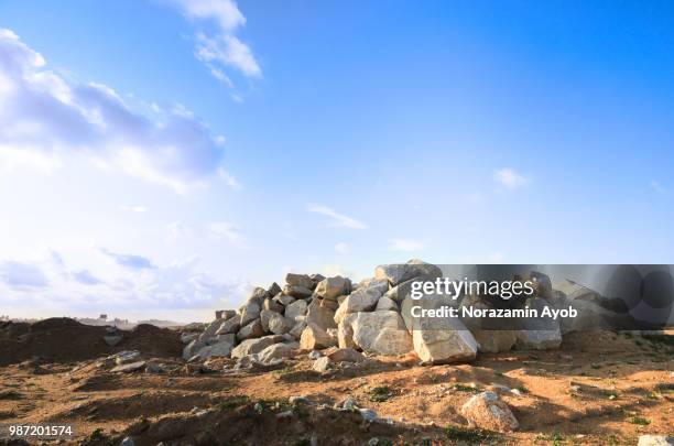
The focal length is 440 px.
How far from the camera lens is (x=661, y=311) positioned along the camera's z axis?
28.3 meters

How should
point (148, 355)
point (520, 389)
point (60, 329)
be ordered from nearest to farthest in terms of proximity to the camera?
point (520, 389)
point (148, 355)
point (60, 329)

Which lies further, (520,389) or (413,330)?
(413,330)

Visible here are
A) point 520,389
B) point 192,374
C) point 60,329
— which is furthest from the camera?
point 60,329

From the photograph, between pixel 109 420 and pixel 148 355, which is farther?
pixel 148 355

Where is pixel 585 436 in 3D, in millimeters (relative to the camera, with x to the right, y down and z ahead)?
(5161, 4440, 9180)

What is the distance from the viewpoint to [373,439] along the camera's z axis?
25.5ft

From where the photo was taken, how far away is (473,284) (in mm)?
20891

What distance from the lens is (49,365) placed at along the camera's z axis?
21.7 meters

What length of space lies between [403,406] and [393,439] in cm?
318

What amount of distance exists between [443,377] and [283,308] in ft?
39.5

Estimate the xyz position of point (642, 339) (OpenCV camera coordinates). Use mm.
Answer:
(15373, 5872, 22219)

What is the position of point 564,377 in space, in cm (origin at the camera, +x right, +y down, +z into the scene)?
(744, 504, 1445)

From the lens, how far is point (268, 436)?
312 inches

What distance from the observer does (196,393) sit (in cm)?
1236

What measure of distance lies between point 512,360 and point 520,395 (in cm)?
631

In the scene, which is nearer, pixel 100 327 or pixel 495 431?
pixel 495 431

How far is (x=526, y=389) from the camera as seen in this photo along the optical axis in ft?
42.0

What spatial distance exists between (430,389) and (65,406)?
9763 millimetres

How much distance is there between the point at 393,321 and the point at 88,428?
37.4ft

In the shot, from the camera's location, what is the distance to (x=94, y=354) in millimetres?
23906

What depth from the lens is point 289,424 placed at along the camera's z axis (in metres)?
8.10

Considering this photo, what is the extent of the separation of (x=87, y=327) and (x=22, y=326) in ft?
13.4
